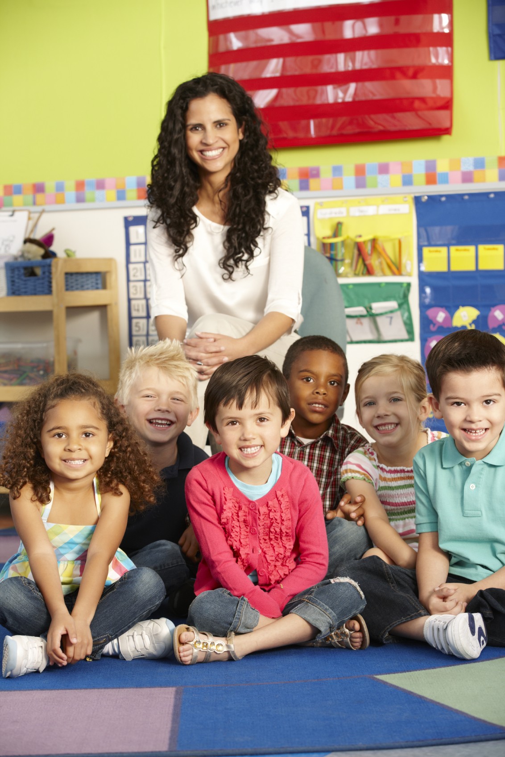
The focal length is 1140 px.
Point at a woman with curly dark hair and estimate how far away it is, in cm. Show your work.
Pixel: (220, 231)
Endpoints: (202, 443), (208, 73)
Apparent size = sqrt((208 - 202)**2 + (443 - 73)**2) = 370 px
True size ~ 85.7 cm
Distance = focal length * true size / apparent size = 1140 * 85.7 / 370 = 264.0 cm
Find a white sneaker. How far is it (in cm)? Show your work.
Pixel: (457, 634)
Endpoints: (424, 629), (487, 639)
Apparent size = sqrt((487 - 424)**2 + (639 - 629)**2) = 64 px
True size ~ 10.3 cm
Distance = focal length * true size / apparent size = 1140 * 10.3 / 64 = 183.5 cm
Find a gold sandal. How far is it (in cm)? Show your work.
Pixel: (204, 645)
Endpoints: (173, 640), (241, 657)
Apparent size = sqrt((241 - 173)**2 + (657 - 640)**2) = 70 px
True size ~ 11.4 cm
Distance = focal length * true size / apparent size = 1140 * 11.4 / 70 = 185.7 cm
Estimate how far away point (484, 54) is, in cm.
337.2
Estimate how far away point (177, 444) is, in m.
2.320
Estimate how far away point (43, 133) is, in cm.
369.9
